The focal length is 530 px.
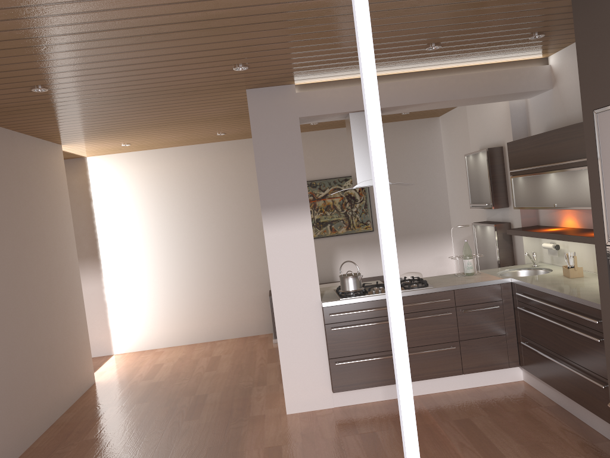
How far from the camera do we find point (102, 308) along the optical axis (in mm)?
7183

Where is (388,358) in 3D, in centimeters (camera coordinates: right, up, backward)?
(69, -107, -436)

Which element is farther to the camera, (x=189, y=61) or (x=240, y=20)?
(x=189, y=61)

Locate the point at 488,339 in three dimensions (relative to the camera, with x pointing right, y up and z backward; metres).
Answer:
(1.53, -0.92, -4.41)

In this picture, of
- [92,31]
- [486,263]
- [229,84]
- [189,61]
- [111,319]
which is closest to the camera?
[92,31]

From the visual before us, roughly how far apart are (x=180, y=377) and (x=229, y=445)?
6.64 feet

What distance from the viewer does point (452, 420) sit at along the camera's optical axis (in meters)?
3.91

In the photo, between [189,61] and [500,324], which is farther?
[500,324]

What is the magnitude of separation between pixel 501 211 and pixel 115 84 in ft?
12.5

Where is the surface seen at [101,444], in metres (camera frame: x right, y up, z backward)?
(-1.64, -1.73, -4.26)

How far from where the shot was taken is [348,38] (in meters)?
3.25

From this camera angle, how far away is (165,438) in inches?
166

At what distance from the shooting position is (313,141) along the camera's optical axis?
7.26m

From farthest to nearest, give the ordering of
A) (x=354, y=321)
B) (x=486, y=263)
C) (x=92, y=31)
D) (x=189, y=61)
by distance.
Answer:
1. (x=486, y=263)
2. (x=354, y=321)
3. (x=189, y=61)
4. (x=92, y=31)

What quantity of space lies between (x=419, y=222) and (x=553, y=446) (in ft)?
14.1

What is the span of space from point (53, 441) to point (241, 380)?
1.78 m

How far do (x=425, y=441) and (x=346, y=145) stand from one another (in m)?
4.49

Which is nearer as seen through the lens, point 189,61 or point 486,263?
point 189,61

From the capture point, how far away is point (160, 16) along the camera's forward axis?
2550 mm

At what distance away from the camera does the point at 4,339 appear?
13.8 feet

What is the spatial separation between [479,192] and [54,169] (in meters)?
4.48

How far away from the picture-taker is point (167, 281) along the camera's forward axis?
722 cm

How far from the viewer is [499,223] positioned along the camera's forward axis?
17.1ft
